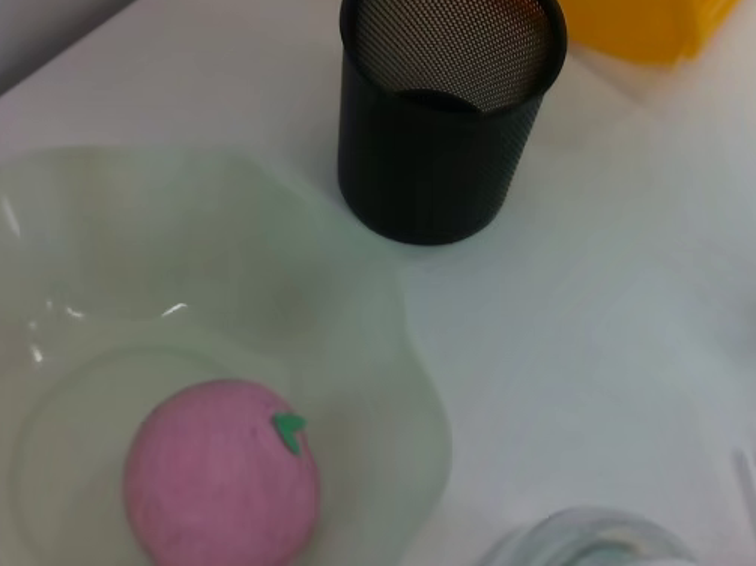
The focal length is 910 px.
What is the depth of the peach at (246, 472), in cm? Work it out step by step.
Actual span ≈ 6.3 cm
Edge pixels: (123, 472), (317, 472)
Span in the image = 317 − 123 = 194 px
Distance from the camera = focal length × actual span ÷ span in the image = 910 × 6.3 ÷ 194 = 29.6 cm
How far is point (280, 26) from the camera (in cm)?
44.8
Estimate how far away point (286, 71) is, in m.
0.436
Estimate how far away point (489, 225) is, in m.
0.411
